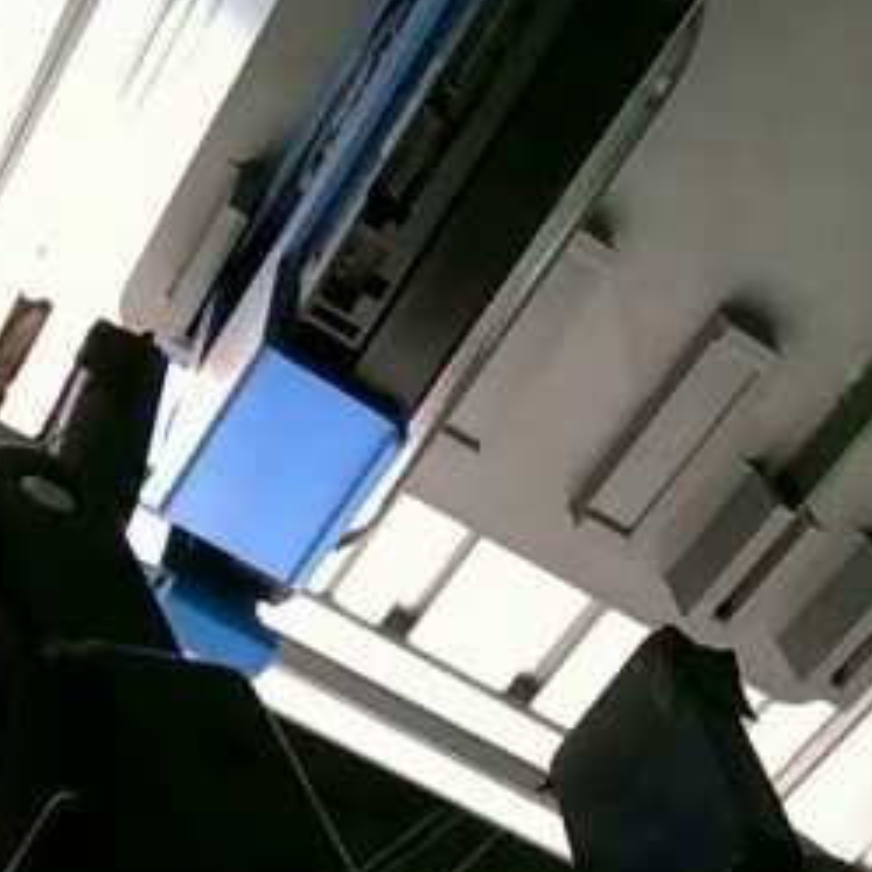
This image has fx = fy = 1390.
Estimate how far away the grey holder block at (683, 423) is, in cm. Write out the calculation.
Actual span ≈ 5.3 cm
Endpoints: (604, 525), (751, 337)
Span in the image = √((751 − 604)² + (525 − 337)²) = 239 px
Distance = focal length × actual span / span in the image = 1390 × 5.3 / 239 = 30.8 cm
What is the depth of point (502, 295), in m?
0.166
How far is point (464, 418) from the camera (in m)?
0.317
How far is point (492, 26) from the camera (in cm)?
15.0
